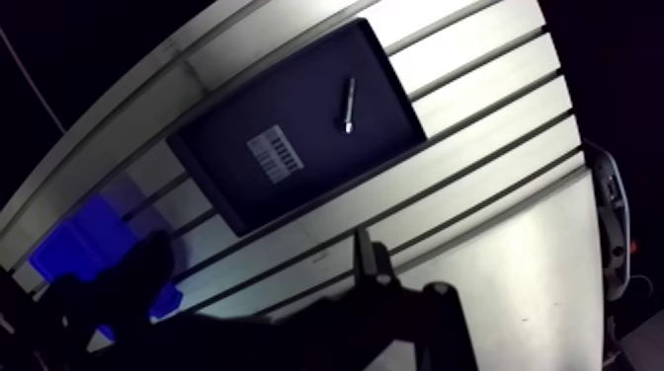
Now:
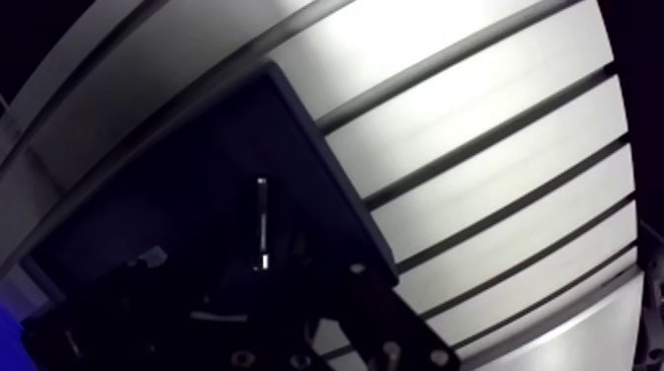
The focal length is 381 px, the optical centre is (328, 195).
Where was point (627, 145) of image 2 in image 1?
[562, 76]
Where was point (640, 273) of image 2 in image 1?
[588, 170]
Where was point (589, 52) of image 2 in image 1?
[529, 19]
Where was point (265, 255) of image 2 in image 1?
[349, 123]
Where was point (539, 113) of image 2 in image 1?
[502, 53]
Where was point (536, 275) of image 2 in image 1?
[511, 160]
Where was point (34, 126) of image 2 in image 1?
[190, 47]
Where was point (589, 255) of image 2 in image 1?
[546, 150]
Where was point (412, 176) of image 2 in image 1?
[431, 85]
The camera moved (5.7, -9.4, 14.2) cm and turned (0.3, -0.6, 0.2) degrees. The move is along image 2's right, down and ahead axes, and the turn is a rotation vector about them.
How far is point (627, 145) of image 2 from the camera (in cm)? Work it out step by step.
Match in image 1: (562, 76)
Lens distortion: too large to triangulate
Depth by eye ≈ 18.9 cm
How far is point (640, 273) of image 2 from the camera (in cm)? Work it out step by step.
Match in image 1: (588, 170)
Lens distortion: too large to triangulate
Depth by eye ≈ 22.9 cm
